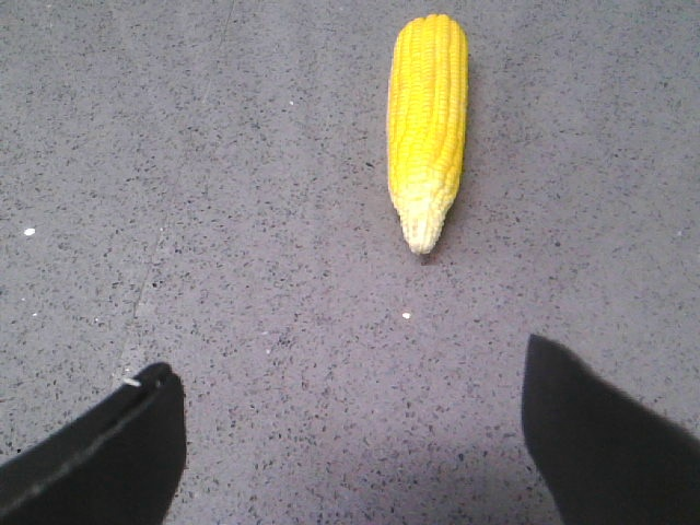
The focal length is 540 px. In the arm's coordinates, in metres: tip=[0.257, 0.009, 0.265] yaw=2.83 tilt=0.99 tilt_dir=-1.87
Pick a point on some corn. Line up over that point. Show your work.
Corn: at (427, 114)
Spot straight below the gripper: (371, 523)
Offset right in the image ≈ 0.041 m
Offset up in the image ≈ 0.206 m
Image right, in the arm's axes = (cos(yaw), sin(yaw)) = (cos(2.83), sin(2.83)) = (-0.952, 0.307)
Image up, in the arm's axes = (-sin(yaw), cos(yaw)) = (-0.307, -0.952)
Move = offset right × image right + offset up × image up = 0.041 × (-0.952, 0.307) + 0.206 × (-0.307, -0.952) = (-0.102, -0.184) m
New position = tip + move = (0.257, 0.009) + (-0.102, -0.184) = (0.155, -0.175) m
Length of the move = √((-0.102)² + (-0.184)²) = 0.210 m
Lined up before the move (within 0.02 m)? 0.210 ≥ 0.02, so no
